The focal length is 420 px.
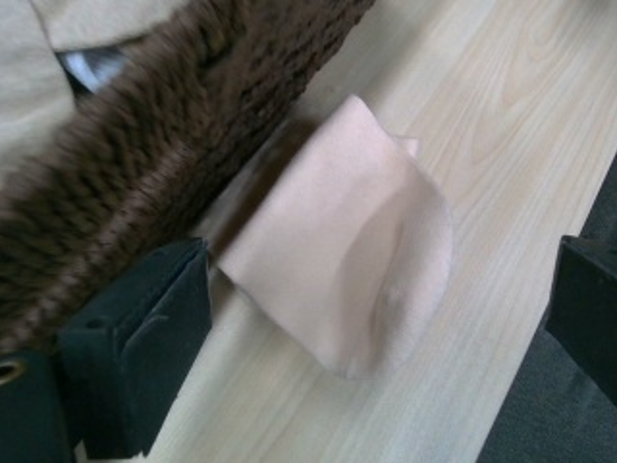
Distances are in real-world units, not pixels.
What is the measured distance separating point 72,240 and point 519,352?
191mm

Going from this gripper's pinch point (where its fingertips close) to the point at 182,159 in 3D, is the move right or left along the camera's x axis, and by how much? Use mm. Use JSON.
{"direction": "left", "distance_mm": 52}

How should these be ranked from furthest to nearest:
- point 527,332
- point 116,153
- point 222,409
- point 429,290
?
point 527,332 → point 222,409 → point 429,290 → point 116,153

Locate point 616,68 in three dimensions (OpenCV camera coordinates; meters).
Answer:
(0.190, -0.101, 0.243)

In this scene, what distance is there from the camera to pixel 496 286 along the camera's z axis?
0.648 ft

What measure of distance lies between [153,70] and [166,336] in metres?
0.047

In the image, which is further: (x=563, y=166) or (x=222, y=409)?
(x=563, y=166)

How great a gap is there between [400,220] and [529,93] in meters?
0.138

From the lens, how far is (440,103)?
0.702 feet

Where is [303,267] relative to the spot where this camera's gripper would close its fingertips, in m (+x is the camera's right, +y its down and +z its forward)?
(-0.020, 0.005, 0.037)

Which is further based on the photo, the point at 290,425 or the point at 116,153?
the point at 290,425

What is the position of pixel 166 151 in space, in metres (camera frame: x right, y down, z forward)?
(-0.031, -0.017, 0.093)

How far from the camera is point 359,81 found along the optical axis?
8.18 inches

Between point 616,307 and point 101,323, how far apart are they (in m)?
0.087

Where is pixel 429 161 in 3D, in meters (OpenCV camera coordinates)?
(0.061, -0.035, 0.205)

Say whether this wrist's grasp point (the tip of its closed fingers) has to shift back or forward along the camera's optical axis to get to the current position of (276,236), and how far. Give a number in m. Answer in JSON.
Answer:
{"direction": "forward", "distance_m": 0.036}

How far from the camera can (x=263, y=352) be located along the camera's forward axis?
173 mm

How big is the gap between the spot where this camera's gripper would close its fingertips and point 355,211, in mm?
44

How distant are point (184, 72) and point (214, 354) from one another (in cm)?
11.8

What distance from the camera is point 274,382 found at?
17.1 cm

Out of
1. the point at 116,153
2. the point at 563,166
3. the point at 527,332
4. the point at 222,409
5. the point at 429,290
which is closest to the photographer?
the point at 116,153

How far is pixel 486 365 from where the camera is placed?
0.617ft

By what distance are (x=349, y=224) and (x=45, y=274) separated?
0.098 meters

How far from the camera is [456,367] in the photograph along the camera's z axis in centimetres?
18.6

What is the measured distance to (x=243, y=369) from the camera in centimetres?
17.0

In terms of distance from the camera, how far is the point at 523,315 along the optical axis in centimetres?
19.7
